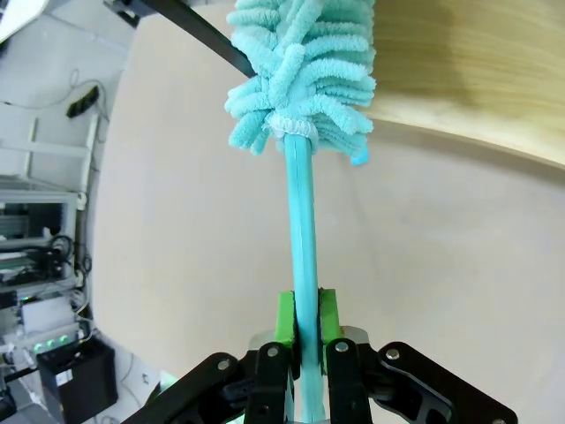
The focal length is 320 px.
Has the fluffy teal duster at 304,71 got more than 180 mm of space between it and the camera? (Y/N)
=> N.
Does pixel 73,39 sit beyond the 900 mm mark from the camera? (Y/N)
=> Y.
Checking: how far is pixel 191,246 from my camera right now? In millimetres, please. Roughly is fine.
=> 436 mm.
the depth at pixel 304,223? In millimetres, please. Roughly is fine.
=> 120 mm.
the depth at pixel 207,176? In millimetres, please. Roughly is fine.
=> 421 mm.
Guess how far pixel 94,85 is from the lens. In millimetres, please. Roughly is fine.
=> 1710 mm.
